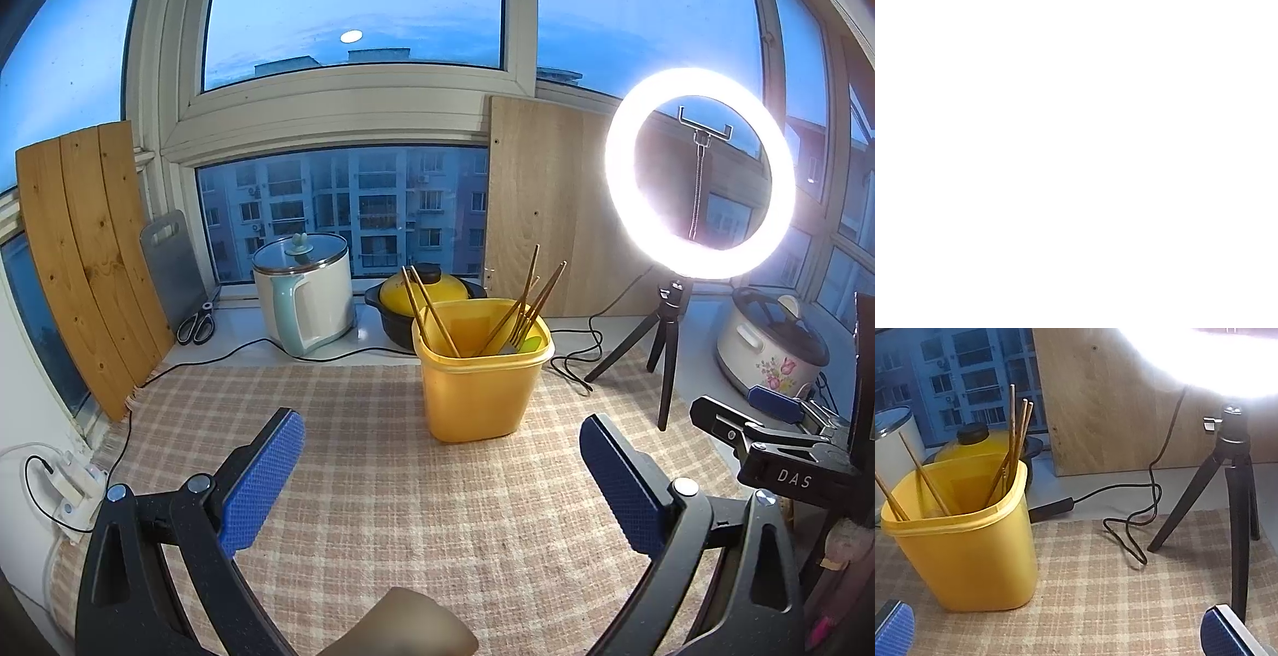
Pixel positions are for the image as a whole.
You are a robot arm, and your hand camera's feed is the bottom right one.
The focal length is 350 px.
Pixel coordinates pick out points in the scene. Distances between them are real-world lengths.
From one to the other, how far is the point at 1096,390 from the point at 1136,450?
11.7 centimetres

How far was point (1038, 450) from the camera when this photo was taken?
0.523m

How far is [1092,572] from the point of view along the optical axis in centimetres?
40.2

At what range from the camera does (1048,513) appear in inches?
19.49

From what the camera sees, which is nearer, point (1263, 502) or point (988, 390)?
point (1263, 502)

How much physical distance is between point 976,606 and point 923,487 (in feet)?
0.491

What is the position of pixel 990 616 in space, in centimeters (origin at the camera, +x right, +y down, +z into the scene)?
(-9.5, 13.8, 36.2)

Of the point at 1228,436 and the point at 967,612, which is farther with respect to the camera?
the point at 967,612

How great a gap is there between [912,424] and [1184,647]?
550 mm

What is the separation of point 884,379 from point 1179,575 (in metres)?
0.681

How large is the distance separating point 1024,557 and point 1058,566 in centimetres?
8.0

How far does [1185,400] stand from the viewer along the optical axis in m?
0.519

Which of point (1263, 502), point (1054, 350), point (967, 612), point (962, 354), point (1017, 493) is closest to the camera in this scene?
point (1017, 493)

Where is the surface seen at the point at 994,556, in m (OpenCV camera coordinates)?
(-0.076, 0.060, 0.312)

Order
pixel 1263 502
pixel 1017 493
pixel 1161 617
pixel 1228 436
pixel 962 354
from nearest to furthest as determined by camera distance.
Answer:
pixel 1228 436 → pixel 1017 493 → pixel 1161 617 → pixel 1263 502 → pixel 962 354

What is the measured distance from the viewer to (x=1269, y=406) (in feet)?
1.661

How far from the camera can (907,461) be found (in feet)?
1.796

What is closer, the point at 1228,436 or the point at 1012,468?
the point at 1228,436

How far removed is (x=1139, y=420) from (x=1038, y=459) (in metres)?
0.214

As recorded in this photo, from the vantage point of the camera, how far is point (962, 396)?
26.01 inches

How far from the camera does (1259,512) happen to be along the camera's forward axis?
446mm

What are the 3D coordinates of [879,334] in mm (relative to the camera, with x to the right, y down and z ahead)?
(-400, -330, 582)

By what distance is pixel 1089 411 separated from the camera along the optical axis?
0.542 meters
